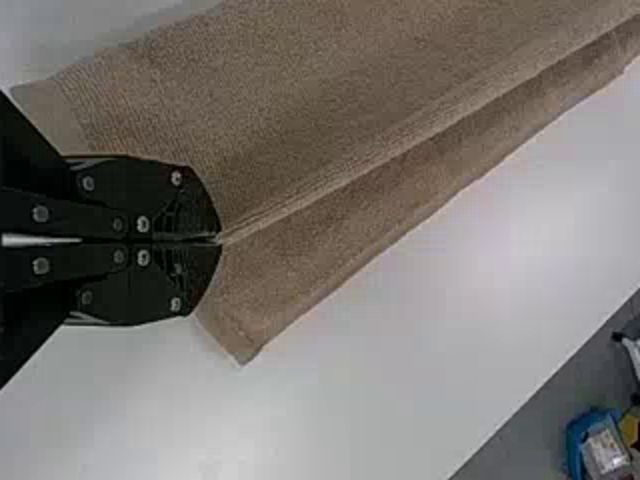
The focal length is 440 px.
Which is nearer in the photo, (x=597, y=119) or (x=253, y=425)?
(x=253, y=425)

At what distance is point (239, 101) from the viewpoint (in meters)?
0.25

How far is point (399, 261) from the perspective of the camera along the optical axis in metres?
0.31

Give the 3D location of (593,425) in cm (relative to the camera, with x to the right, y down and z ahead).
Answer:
(109.2, 74.3, 162.7)

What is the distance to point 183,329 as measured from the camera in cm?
27.3

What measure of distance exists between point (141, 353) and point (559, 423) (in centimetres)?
188.1

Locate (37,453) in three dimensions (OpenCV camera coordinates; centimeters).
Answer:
(-15.7, 11.9, 25.9)

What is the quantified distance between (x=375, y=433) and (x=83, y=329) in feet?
0.71

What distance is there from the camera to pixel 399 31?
0.28 meters

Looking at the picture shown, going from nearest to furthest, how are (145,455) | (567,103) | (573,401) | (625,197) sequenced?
(145,455) < (567,103) < (625,197) < (573,401)

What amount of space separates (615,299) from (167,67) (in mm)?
435

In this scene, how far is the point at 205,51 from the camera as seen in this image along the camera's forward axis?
0.24 metres

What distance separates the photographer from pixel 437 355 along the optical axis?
341 millimetres

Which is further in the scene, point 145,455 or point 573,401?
point 573,401

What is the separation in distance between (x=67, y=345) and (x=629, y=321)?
6.786 ft

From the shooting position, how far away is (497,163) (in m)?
0.33

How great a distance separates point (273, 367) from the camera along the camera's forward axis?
29.7 centimetres

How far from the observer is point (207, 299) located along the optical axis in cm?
26.6

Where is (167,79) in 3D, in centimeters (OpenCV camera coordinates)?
(-8.1, -8.7, 24.1)

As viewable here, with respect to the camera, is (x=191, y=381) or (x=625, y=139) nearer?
(x=191, y=381)

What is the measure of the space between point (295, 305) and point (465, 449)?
0.712 feet

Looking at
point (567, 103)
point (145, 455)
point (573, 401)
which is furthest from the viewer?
point (573, 401)

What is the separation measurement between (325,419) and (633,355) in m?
1.86
